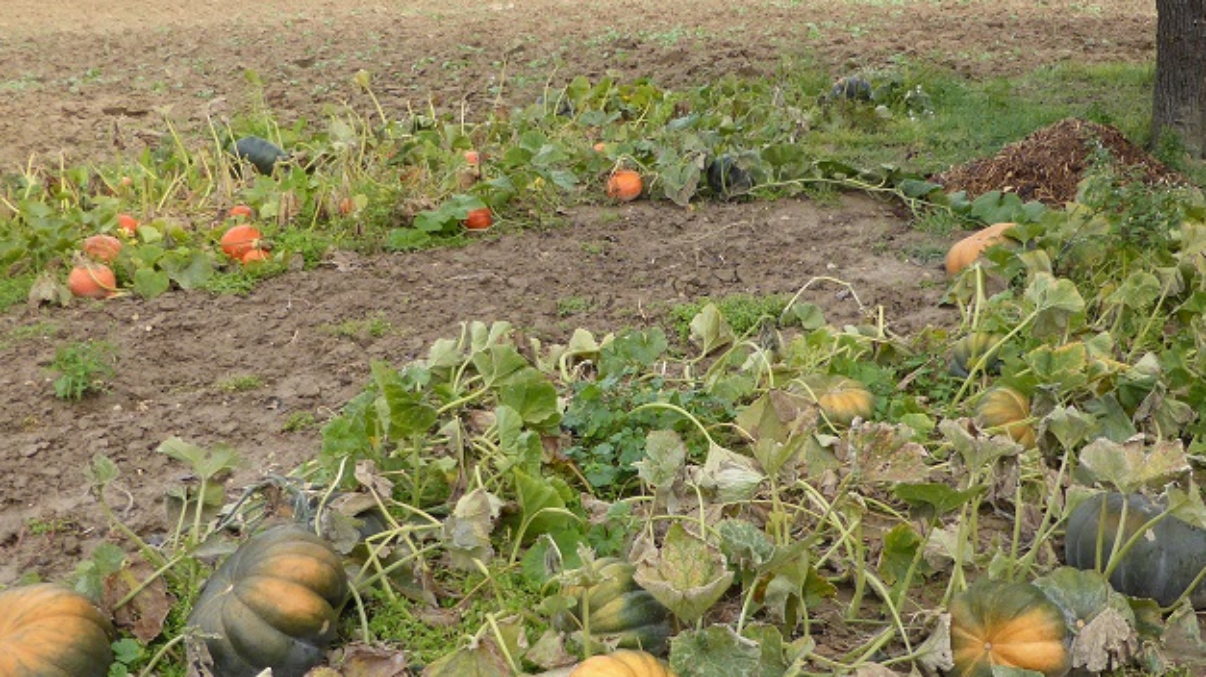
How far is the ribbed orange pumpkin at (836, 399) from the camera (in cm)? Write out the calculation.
Opposite edges: (799, 381), (871, 414)
Real size: about 27.3 cm
Size in pixels = sqrt((871 - 799)^2 + (414 - 381)^2) = 79 px
Focal length: about 1330 px
Depth = focal length * real size / size in pixels = 1330 * 27.3 / 79 = 459.6 cm
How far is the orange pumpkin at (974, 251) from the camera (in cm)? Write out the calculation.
Opposite edges: (944, 268), (1015, 224)
Real size: about 39.3 cm
Size in pixels = sqrt((1015 - 944)^2 + (268 - 224)^2) = 84 px
Depth = focal length * real size / size in pixels = 1330 * 39.3 / 84 = 622.2 cm
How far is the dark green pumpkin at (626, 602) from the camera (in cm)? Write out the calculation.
Opposite edges: (567, 617), (672, 617)
Real size: about 27.9 cm
Size in pixels = 672 - 567 = 105 px
Depth = focal length * real size / size in pixels = 1330 * 27.9 / 105 = 353.4 cm
